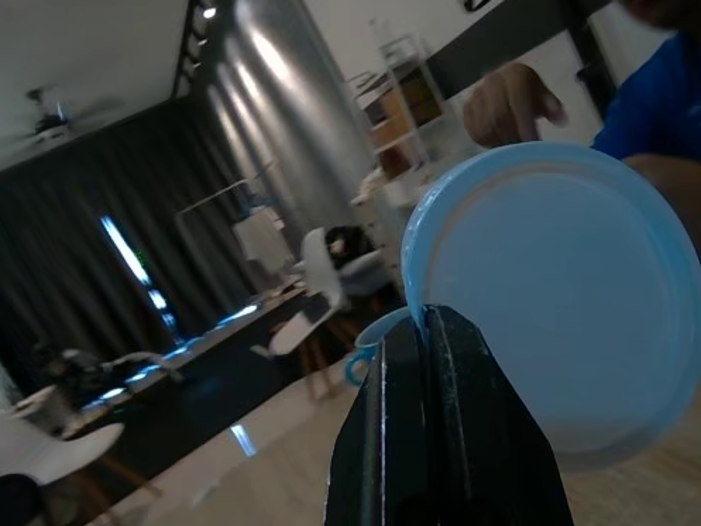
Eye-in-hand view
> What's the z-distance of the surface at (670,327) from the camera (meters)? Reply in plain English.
From the viewpoint of this photo, the surface at (670,327) is 0.130 m away.
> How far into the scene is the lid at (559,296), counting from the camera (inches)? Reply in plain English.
In this image, the depth of the lid at (559,296) is roughly 5.2 in.
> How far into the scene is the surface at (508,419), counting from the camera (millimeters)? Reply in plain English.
The surface at (508,419) lies at roughly 74 mm from the camera.
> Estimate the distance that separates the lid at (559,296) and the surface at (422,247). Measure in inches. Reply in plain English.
A string stretched from the lid at (559,296) to the surface at (422,247) would measure 1.4 in.
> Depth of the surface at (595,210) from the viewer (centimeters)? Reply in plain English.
The range from the camera to the surface at (595,210) is 13.4 cm.
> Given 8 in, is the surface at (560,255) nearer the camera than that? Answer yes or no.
yes
